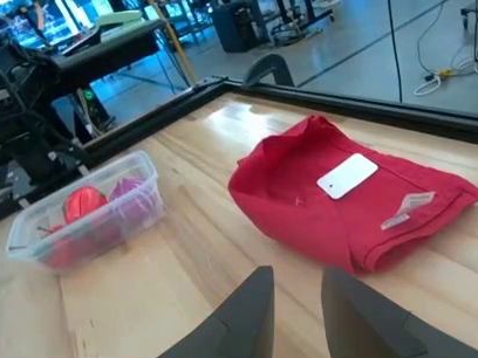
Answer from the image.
(1) What is the depth gap between the gripper fingertips and the red cloth located at [328, 227], along the approach direction only (centimeters)? Number only.
Solution: 17.2
(2) For alignment with the red cloth located at [328, 227], is a rightward move of the end effector required?
Solution: yes
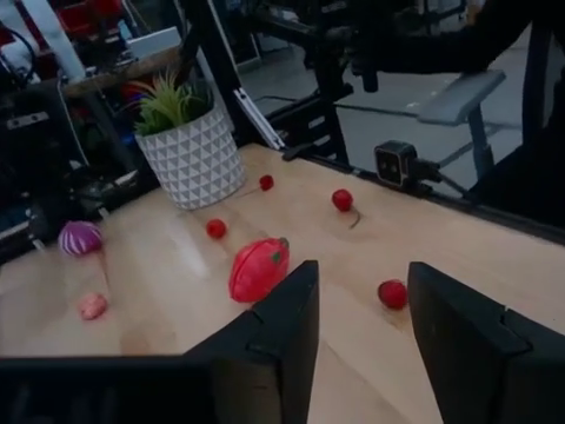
(3) What is the depth gap between the gripper fingertips and the cherry located at [391, 290], along the approach direction only (centimeters)? Number only.
Solution: 17.3
(4) For alignment with the cherry located at [391, 290], is a rightward move of the end effector required?
Solution: yes
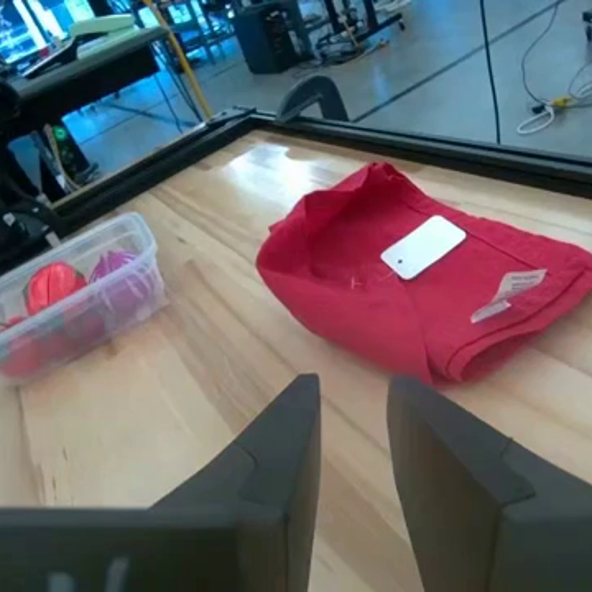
(5) What is the depth gap between the gripper fingertips and the red cloth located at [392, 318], along the approach direction only (centimeters)? Number only.
Solution: 17.4
(6) For alignment with the red cloth, is a rightward move of the end effector required?
Solution: yes
